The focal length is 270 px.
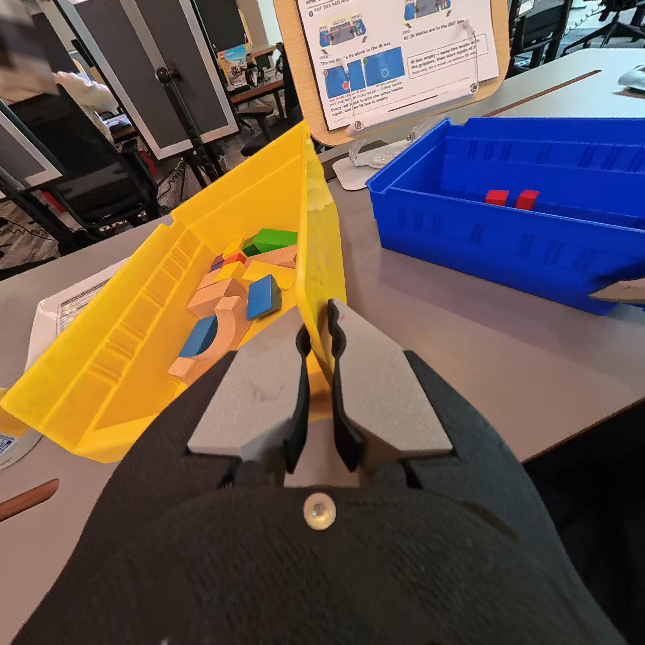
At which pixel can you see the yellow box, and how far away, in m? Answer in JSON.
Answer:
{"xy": [244, 195], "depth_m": 0.331}

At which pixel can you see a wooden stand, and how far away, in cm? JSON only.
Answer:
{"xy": [498, 32], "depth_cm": 42.0}

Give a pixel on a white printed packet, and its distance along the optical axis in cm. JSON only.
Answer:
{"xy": [52, 314], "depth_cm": 50.4}

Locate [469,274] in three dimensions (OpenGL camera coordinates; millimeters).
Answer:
(187, 61, -345)

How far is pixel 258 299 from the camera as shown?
260 millimetres

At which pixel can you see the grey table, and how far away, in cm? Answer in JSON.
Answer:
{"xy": [454, 366], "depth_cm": 27.4}

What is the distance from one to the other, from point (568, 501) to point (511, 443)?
197 mm

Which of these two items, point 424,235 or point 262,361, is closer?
point 262,361

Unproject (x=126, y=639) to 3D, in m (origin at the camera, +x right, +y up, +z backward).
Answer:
(-0.027, -0.043, -0.037)

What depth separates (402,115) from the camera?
1.392ft

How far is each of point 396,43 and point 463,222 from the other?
34.0cm

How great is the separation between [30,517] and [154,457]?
371mm

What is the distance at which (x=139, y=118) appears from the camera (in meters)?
0.676

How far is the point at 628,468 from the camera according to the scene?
0.318 metres

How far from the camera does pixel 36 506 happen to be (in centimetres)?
28.0

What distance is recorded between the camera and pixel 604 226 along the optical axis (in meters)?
0.213

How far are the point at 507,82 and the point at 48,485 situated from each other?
1.239 meters

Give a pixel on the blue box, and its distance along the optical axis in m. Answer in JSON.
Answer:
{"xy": [488, 251], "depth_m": 0.298}

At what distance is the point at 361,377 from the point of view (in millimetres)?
84

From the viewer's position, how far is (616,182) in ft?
1.077

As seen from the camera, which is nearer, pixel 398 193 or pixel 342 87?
pixel 398 193

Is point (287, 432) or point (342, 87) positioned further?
point (342, 87)
